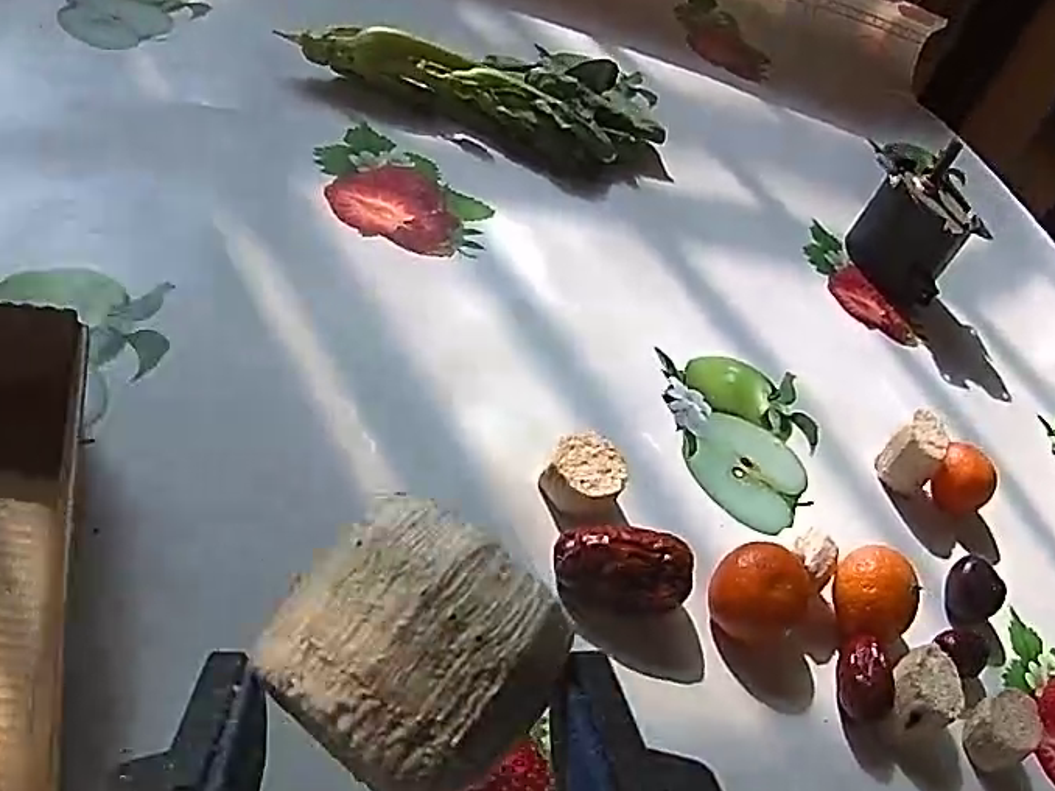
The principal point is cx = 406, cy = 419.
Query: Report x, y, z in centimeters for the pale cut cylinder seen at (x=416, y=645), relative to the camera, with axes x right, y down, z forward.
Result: 0.1, 2.5, 10.6
